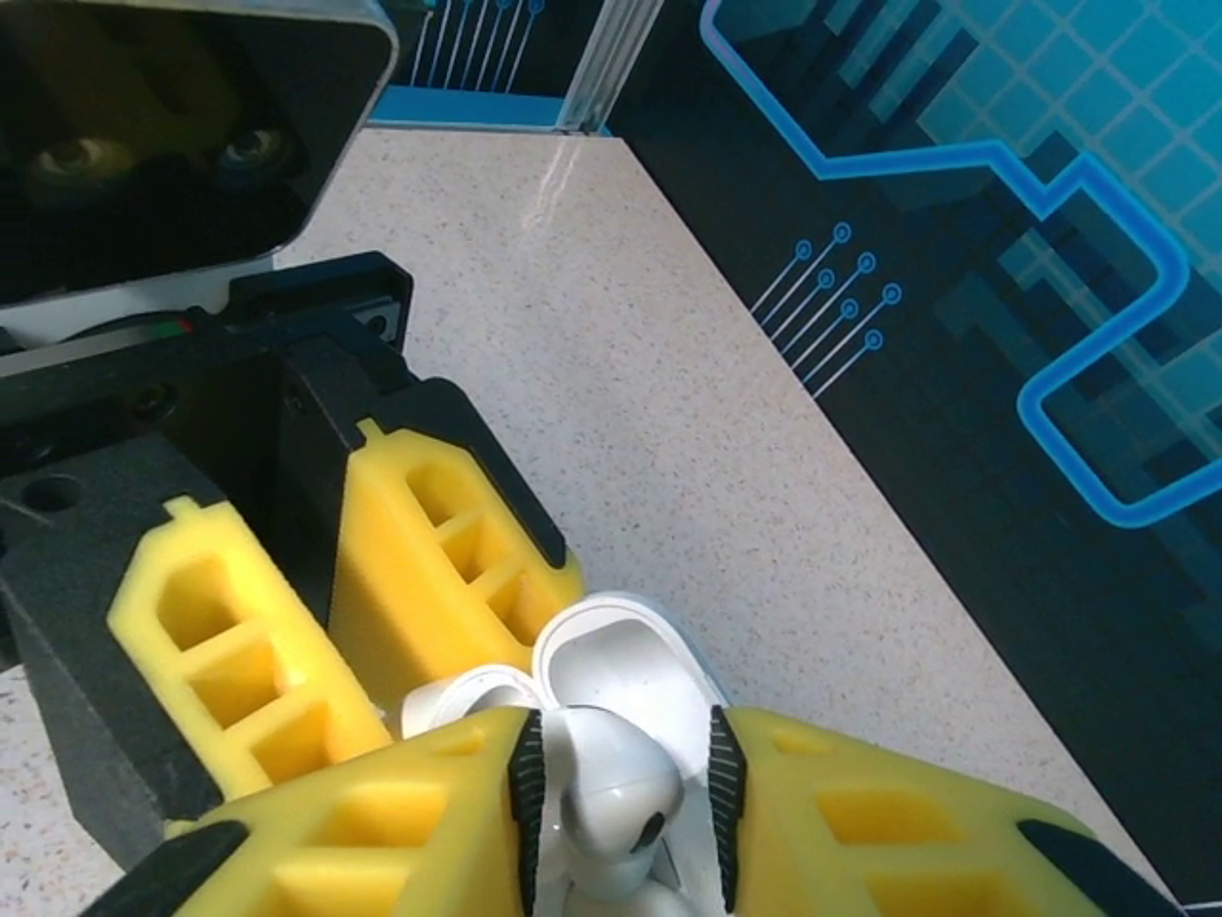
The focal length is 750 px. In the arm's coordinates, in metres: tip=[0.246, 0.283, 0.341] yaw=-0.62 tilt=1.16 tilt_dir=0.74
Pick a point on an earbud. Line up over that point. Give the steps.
Earbud: at (621, 797)
Spot straight below the gripper: (624, 743)
Offset right in the image: about 0.000 m
Offset up in the image: about -0.006 m
Image right, in the arm's axes = (cos(yaw), sin(yaw)) = (cos(-0.62), sin(-0.62)) = (0.814, -0.581)
Image up, in the arm's axes = (-sin(yaw), cos(yaw)) = (0.581, 0.814)
Move = offset right * image right + offset up * image up = 0.000 * (0.814, -0.581) + (-0.006) * (0.581, 0.814) = (-0.003, -0.005) m
Target = tip + move = (0.246, 0.283) + (-0.003, -0.005) = (0.243, 0.278) m
Distance to move = sqrt((-0.003)^2 + (-0.005)^2) = 0.006 m
Lined up to begin with (within 0.02 m)? 0.006 < 0.02, so yes
